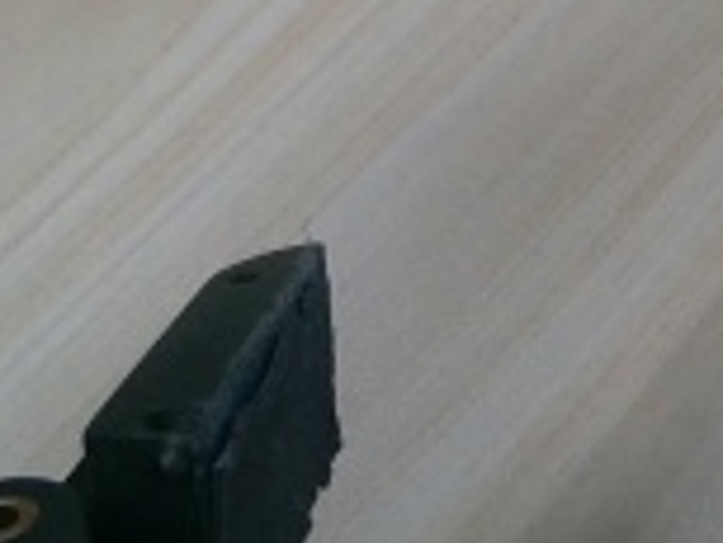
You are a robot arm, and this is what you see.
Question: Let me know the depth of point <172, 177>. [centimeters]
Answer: About 16.9 cm from the camera.

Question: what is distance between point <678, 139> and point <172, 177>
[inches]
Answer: Around 3.2 in.

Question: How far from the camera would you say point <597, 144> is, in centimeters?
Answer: Approximately 16.7 cm.

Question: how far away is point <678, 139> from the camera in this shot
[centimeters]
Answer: It's 16.6 cm away.

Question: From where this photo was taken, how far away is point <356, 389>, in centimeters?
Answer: Its depth is about 15.0 cm.

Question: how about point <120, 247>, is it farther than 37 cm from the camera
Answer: nope

